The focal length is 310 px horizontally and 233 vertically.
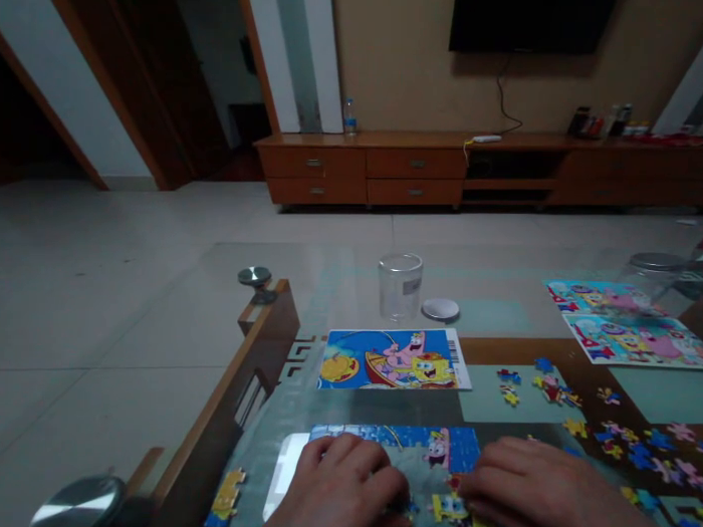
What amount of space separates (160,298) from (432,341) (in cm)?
110.6

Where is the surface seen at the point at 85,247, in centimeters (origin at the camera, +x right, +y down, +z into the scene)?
(-116.9, -9.5, 156.9)

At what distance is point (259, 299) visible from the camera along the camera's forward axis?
0.605m

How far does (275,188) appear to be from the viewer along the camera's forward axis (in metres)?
1.622

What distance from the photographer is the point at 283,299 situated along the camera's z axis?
62.6 cm

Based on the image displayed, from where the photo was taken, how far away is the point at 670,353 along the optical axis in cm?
32.9

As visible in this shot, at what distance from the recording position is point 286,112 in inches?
65.87

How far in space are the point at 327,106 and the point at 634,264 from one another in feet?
5.652

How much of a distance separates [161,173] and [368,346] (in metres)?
2.245

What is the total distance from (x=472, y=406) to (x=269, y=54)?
1.940 m

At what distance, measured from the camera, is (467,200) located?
5.034ft

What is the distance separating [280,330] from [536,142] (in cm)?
170.7

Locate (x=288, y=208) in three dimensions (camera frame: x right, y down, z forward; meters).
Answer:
(-0.331, -0.391, 1.750)

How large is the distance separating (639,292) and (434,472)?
453 millimetres

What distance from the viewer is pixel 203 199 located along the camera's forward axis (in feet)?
6.737

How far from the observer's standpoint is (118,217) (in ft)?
6.066

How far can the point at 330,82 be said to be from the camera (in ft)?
5.121

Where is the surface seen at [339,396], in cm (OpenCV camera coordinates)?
(-1.5, 24.1, 43.0)
